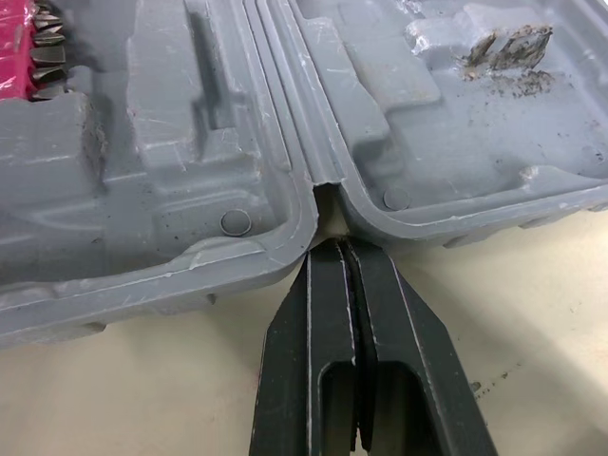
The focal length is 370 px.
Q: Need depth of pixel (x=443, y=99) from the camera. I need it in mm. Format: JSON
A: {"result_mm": 123}
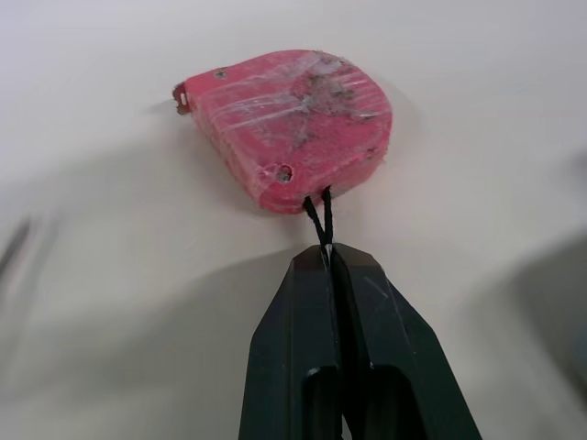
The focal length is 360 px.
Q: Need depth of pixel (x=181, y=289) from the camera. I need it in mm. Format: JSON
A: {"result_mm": 90}
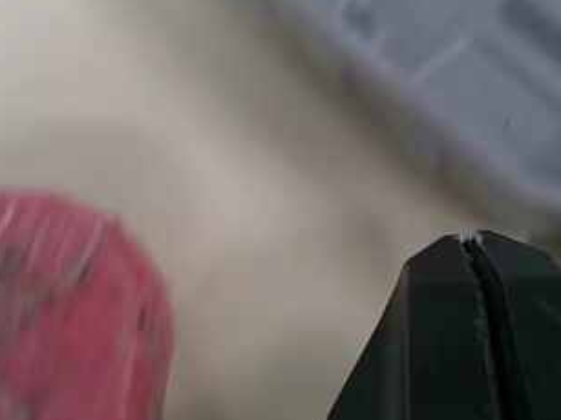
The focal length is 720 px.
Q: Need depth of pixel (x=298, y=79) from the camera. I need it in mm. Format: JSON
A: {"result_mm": 139}
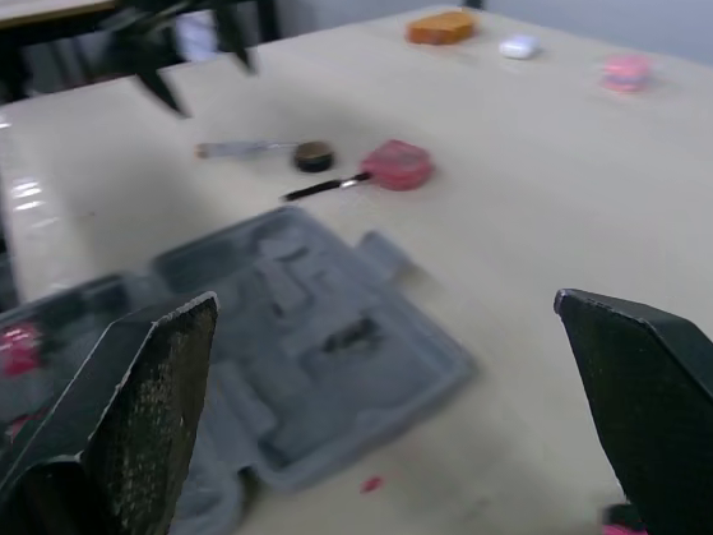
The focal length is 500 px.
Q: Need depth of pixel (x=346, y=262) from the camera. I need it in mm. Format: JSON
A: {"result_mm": 326}
